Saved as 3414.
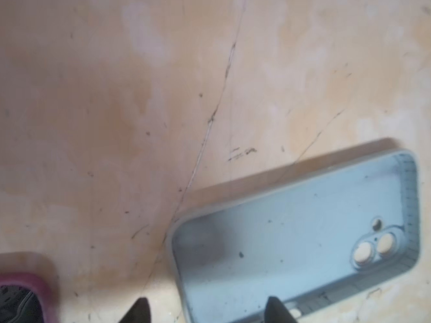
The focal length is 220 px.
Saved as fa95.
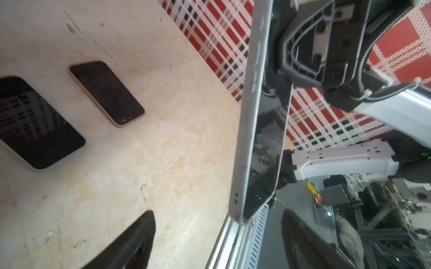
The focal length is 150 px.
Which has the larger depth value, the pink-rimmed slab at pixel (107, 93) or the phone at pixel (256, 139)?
pink-rimmed slab

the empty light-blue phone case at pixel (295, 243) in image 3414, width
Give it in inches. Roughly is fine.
3

